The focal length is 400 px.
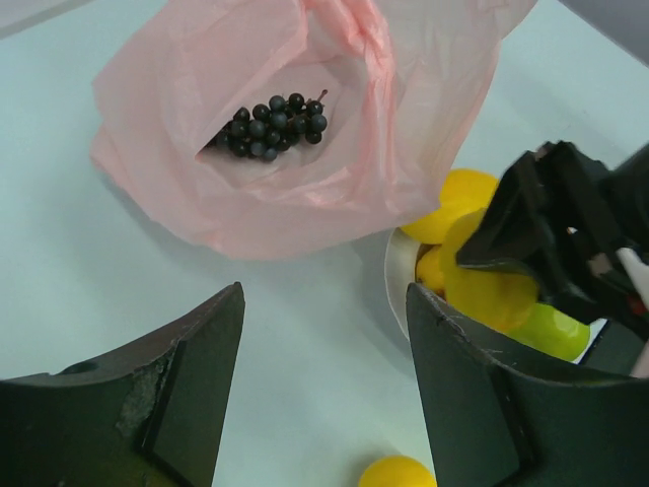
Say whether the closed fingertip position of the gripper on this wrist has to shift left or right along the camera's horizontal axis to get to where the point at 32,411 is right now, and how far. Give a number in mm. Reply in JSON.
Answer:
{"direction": "left", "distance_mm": 34}

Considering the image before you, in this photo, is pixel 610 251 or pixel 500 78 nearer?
pixel 610 251

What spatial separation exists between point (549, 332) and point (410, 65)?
267 millimetres

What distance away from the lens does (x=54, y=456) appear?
0.173 ft

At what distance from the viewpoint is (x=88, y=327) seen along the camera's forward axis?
1.165 ft

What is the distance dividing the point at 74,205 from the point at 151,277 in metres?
0.111

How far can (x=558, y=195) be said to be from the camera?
19.9cm

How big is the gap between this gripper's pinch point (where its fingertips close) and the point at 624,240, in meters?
0.122

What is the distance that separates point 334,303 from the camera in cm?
39.6

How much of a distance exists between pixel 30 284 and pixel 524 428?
0.426 meters

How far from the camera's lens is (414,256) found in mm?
388

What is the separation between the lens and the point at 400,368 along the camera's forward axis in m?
0.383

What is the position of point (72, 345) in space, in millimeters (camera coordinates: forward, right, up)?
(348, -227, -88)

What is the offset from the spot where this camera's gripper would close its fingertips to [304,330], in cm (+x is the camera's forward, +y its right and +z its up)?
(23.3, -2.1, -6.3)

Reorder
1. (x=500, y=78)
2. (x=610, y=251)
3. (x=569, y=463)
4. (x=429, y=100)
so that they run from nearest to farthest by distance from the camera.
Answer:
(x=569, y=463) → (x=610, y=251) → (x=429, y=100) → (x=500, y=78)

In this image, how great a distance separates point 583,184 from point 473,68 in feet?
0.605

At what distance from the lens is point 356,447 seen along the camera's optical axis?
13.89 inches

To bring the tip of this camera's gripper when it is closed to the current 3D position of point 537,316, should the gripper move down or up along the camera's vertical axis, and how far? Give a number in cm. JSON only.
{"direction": "down", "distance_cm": 3.4}

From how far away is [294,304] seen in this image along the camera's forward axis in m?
0.390

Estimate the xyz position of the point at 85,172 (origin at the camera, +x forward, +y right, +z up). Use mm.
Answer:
(406, -251, 76)

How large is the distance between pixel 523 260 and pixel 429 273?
170mm

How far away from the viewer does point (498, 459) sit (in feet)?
0.237

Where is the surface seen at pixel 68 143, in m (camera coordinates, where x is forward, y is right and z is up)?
(0.415, -0.275, 0.109)

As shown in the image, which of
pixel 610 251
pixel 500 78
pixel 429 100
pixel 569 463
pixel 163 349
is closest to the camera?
pixel 569 463

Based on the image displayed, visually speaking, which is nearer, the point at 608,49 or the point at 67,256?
the point at 67,256

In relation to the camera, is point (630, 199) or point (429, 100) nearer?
point (630, 199)

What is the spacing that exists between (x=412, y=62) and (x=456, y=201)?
0.463ft
